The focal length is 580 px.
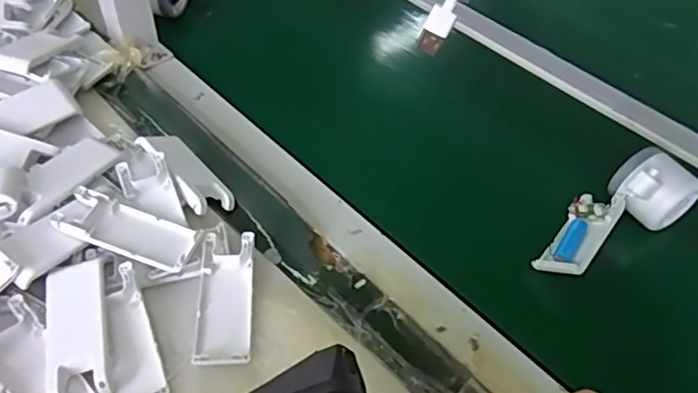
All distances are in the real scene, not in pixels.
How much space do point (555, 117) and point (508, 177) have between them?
112 mm

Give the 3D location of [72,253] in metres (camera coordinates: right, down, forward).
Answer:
(-0.204, 0.042, 0.427)

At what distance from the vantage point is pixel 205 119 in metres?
0.56

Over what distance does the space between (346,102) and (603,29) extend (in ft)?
1.25

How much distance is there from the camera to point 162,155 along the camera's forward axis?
0.48 m

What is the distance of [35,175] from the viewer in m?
0.46

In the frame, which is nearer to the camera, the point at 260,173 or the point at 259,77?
the point at 260,173

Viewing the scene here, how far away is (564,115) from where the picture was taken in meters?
0.84

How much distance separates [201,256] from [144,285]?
46mm

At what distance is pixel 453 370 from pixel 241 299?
6.36 inches

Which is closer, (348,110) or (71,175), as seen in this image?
(71,175)

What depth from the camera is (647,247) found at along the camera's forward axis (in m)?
0.53

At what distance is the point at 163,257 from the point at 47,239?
8.6cm

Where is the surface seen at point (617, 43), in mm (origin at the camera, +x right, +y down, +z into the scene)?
(375, -214, 793)

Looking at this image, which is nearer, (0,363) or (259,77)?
(0,363)

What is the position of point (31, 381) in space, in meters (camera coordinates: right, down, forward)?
(-0.202, 0.118, 0.374)

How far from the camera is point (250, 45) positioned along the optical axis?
73.9 centimetres

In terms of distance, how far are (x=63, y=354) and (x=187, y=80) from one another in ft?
1.02

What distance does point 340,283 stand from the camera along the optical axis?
45.7 cm

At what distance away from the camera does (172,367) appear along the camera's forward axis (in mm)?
394

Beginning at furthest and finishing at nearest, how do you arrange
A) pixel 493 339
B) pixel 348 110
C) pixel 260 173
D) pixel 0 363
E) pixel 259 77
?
pixel 348 110 → pixel 259 77 → pixel 260 173 → pixel 493 339 → pixel 0 363

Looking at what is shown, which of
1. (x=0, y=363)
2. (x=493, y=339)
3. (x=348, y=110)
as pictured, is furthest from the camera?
(x=348, y=110)

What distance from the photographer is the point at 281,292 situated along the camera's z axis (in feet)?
1.43
